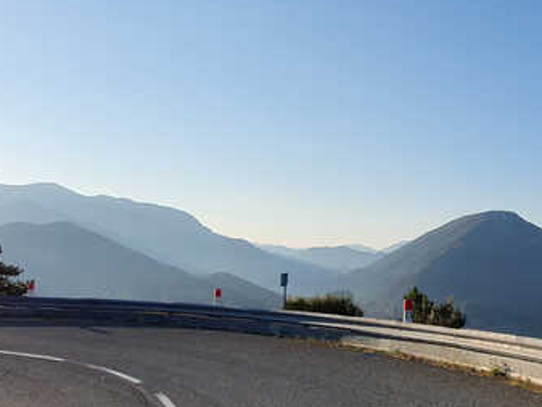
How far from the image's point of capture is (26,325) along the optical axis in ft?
61.5

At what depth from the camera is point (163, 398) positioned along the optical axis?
9.03 meters

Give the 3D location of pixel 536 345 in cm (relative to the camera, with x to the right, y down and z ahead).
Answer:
(413, 232, 1135)

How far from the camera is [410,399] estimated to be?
9.53 metres

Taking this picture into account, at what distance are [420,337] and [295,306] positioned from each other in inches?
381

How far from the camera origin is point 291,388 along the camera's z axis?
33.0 feet

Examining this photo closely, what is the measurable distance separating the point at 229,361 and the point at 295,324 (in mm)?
4695

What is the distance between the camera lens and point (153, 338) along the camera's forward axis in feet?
54.2

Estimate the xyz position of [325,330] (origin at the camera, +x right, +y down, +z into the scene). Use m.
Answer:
(1.25, 3.15, 16.31)

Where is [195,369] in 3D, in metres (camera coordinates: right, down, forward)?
(-1.40, 3.06, 11.75)

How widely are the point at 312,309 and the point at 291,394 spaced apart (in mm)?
13477

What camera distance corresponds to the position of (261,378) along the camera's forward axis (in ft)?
35.7

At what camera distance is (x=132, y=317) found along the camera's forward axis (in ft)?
68.3

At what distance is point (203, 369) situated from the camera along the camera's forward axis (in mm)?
11773

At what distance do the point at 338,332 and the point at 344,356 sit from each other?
6.71ft

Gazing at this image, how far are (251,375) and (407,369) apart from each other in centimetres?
302

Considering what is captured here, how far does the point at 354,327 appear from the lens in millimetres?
15475
